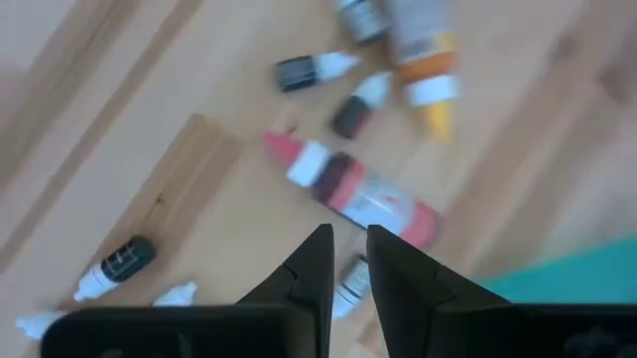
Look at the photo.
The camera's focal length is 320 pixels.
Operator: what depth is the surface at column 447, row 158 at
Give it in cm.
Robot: 22.8 cm
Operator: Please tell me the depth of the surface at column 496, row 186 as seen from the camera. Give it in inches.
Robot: 9.3 in
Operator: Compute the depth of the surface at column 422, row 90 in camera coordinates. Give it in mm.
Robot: 196 mm
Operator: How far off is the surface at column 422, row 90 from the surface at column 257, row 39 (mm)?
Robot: 107 mm
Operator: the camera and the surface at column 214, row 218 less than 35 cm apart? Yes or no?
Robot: yes
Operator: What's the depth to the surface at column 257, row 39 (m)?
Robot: 0.202 m
